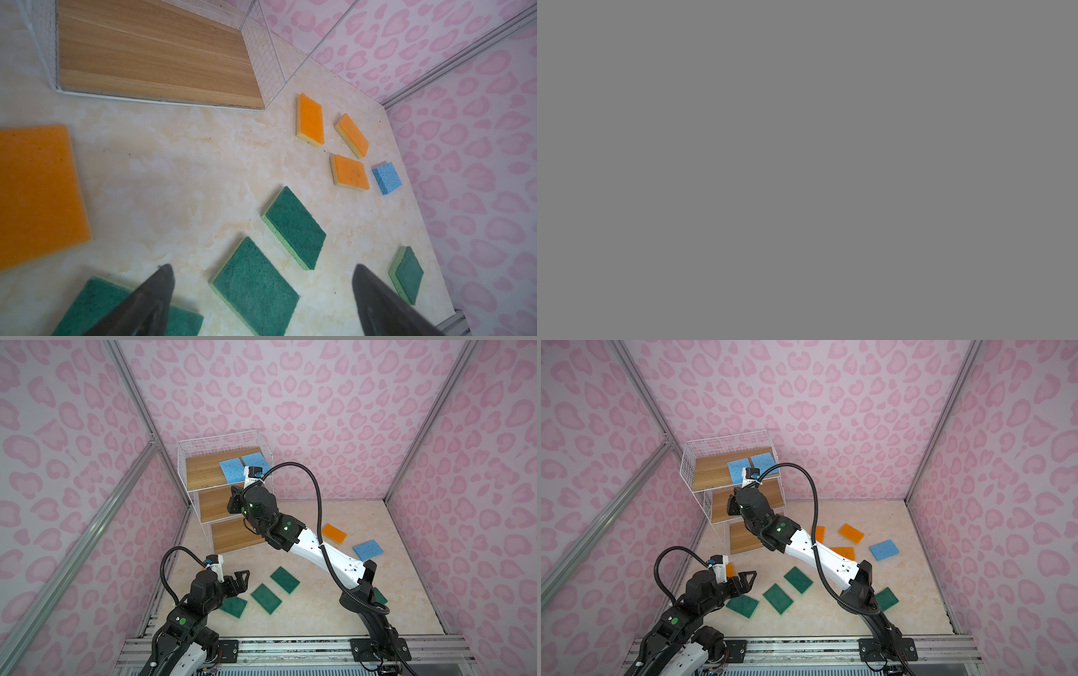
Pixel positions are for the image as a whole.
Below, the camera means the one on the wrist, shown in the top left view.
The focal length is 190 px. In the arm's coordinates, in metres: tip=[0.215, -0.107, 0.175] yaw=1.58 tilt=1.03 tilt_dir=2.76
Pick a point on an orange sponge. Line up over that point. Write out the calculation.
Orange sponge: pixel (38, 192)
Spot straight below the gripper: (182, 270)
Error right in the picture ≈ -0.137 m
Error up in the picture ≈ 0.062 m
Picture right, in the arm's axes = (cos(yaw), sin(yaw)) = (cos(1.58), sin(1.58)) = (-0.009, 1.000)
Picture up, in the arm's axes = (-sin(yaw), cos(yaw)) = (-1.000, -0.009)
Move = error right * picture right + error up * picture up = -0.137 * (-0.009, 1.000) + 0.062 * (-1.000, -0.009) = (-0.061, -0.138) m
New position = tip + move = (0.215, -0.107) + (-0.061, -0.138) = (0.154, -0.245) m
Length of the move = sqrt((-0.061)^2 + (-0.138)^2) = 0.151 m
Lined up already (within 0.02 m)? 0.151 >= 0.02, so no
